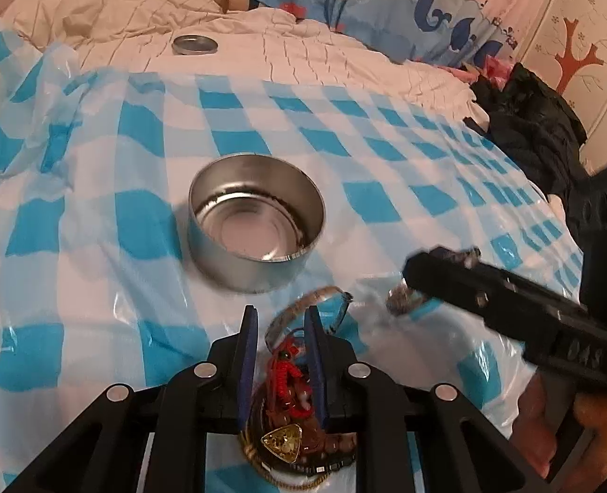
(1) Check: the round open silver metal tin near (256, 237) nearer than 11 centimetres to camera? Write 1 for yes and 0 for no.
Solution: 0
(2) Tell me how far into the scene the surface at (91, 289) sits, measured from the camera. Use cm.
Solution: roughly 15.2 centimetres
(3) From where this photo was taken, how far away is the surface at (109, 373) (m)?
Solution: roughly 0.128 metres
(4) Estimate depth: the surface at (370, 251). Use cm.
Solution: roughly 24.9 centimetres
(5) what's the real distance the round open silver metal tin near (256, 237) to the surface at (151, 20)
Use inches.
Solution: roughly 27.4 inches
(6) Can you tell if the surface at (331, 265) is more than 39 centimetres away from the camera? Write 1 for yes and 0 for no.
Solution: 0
